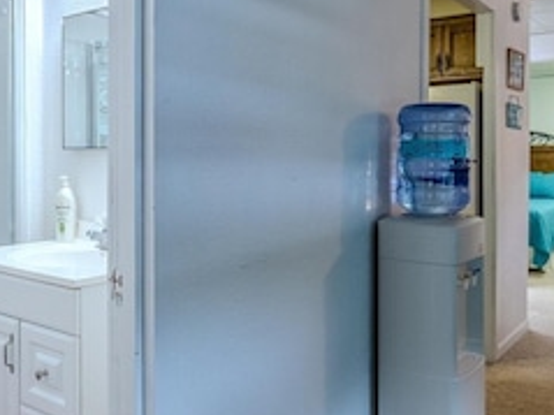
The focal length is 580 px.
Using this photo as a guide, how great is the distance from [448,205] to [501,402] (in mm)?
1176

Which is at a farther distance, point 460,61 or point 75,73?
point 460,61

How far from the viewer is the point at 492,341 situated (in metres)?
3.50

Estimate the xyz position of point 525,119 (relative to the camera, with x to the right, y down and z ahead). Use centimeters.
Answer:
(169, -61, 384)

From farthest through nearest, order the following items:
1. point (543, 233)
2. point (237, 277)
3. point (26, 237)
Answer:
point (543, 233)
point (26, 237)
point (237, 277)

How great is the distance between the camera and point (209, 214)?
5.00ft

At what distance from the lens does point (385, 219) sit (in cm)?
222

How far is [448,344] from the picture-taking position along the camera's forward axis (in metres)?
2.04

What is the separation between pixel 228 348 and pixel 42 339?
0.71 m

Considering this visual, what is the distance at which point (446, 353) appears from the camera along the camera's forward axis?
80.4 inches

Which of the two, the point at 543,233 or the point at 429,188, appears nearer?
the point at 429,188

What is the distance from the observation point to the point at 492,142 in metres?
3.38

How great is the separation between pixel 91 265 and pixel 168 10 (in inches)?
42.4

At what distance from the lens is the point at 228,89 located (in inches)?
60.9

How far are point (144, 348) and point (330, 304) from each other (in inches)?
30.9

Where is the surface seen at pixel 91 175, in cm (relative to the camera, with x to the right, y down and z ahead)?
(-84, -16, 269)

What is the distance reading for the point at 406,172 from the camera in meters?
2.42

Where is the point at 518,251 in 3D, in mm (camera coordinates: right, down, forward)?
(1608, 277, 3823)

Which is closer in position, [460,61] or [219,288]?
[219,288]

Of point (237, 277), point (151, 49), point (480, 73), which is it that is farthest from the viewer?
point (480, 73)

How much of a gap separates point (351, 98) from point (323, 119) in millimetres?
210

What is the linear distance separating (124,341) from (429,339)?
113 cm

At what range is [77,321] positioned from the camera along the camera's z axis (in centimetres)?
185
